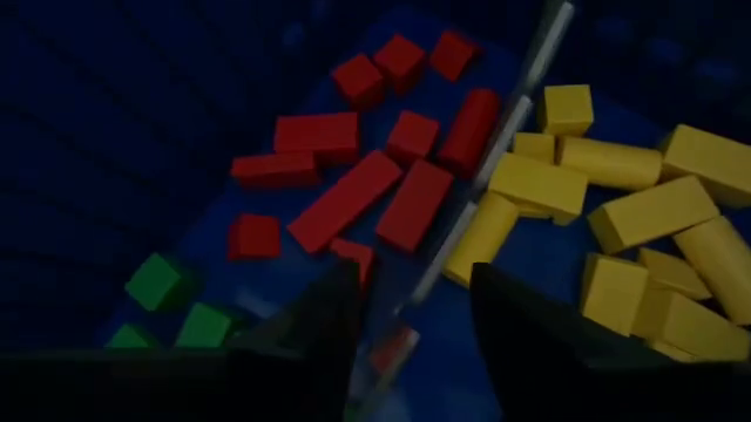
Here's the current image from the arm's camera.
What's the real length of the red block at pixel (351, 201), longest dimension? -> Lengthwise, the red block at pixel (351, 201) comes in at around 9.0 cm.
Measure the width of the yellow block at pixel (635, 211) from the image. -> A gripper closing on the yellow block at pixel (635, 211) needs an opening of about 3.0 cm.
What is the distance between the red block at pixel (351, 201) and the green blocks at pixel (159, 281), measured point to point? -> Taking depth into account, the red block at pixel (351, 201) and the green blocks at pixel (159, 281) are 14.5 cm apart.
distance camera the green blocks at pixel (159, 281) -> The z-distance from the camera to the green blocks at pixel (159, 281) is 26.2 cm.
